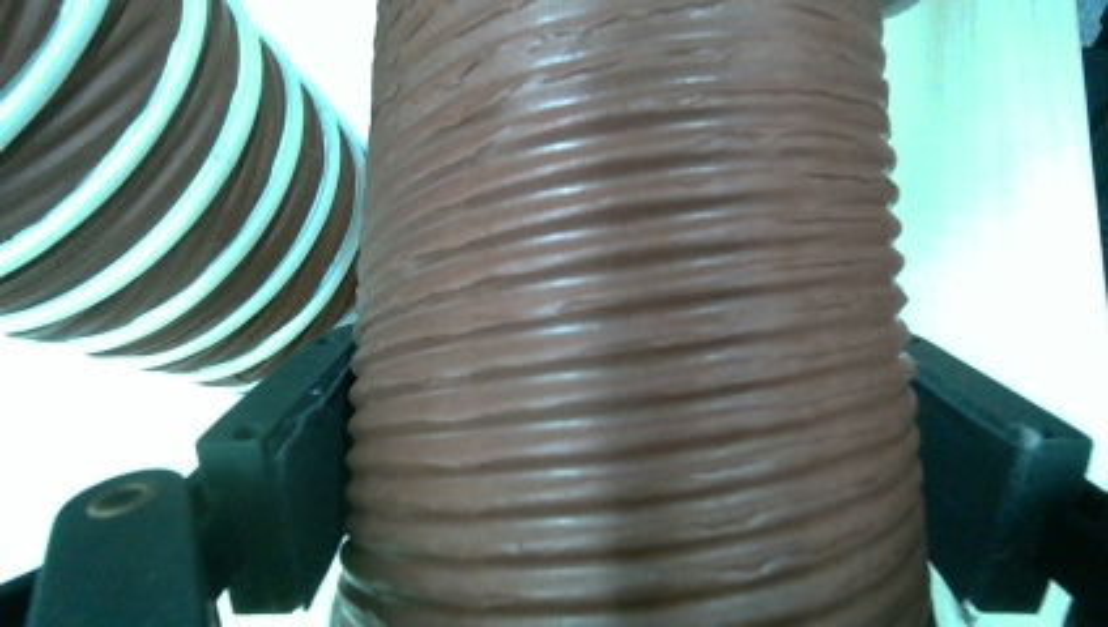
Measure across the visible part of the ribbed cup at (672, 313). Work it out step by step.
Actual span ≈ 6.3 cm
Edge pixels: (361, 313), (897, 313)
Span in the image = 897 - 361 = 536 px
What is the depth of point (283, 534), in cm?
6.4
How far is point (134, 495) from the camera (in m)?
0.060
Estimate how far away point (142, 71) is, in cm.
8.8
